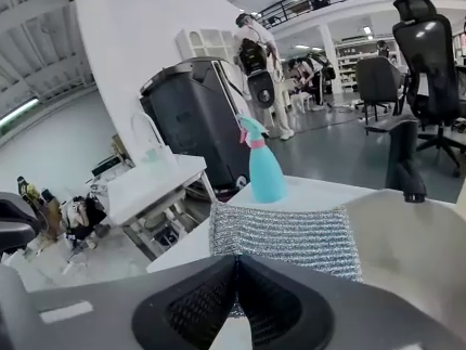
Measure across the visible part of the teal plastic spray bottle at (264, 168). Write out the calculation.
True size ~ 19.4 cm
Opposite edges: (253, 119), (272, 202)
Size in pixels = sqrt((272 - 253)**2 + (202 - 119)**2) = 85 px
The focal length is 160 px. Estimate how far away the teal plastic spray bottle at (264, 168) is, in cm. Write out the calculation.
Distance from the camera = focal length * true size / size in pixels = 160 * 19.4 / 85 = 36.5 cm
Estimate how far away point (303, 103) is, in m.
3.462
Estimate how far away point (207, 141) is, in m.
1.113
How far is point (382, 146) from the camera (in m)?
1.290
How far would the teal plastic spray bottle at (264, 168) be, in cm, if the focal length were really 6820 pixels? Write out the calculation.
Distance from the camera = focal length * true size / size in pixels = 6820 * 19.4 / 85 = 1556.6 cm
